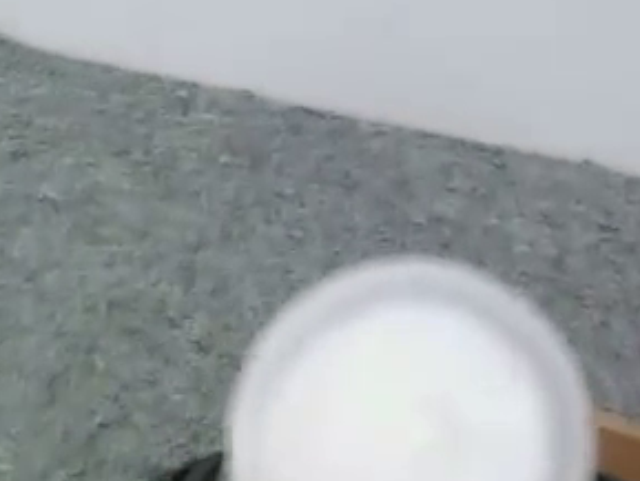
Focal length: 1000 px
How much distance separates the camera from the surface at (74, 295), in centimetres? Depth: 31.8 centimetres.
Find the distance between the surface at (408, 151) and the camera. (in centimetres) Somewhere near 35.6 centimetres.
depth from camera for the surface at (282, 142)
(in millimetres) 362 millimetres from the camera.
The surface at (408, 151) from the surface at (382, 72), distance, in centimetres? Straight line: 2.9 centimetres.
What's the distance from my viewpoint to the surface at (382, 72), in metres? About 0.352 metres.
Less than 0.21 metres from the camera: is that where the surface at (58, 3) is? no
